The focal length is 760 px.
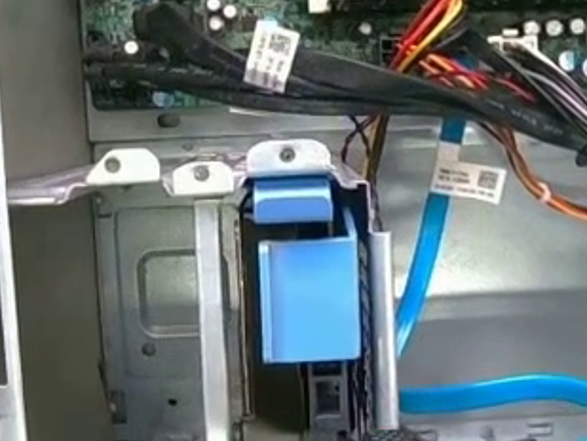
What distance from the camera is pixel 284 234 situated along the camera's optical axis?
161 millimetres

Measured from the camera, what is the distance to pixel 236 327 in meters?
0.167

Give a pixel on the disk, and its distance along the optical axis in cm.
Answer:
(304, 299), 16.1 cm

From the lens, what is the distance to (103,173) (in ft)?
0.507

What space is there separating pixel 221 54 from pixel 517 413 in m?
0.207

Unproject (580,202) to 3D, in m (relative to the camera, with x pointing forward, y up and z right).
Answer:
(0.307, 0.008, 0.118)

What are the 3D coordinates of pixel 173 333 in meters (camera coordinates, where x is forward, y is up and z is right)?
(0.318, -0.047, -0.050)

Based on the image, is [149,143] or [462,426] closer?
[149,143]

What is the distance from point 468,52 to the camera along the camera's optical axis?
9.93 inches

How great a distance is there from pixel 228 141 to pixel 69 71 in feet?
0.224

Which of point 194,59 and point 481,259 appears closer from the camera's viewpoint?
point 194,59

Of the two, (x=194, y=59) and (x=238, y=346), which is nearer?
(x=238, y=346)

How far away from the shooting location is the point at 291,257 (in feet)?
0.521

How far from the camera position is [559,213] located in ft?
1.036

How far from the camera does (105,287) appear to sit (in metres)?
0.314

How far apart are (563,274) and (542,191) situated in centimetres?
4.7

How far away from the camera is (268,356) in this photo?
161mm

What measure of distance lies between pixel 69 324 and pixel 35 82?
8.5 cm
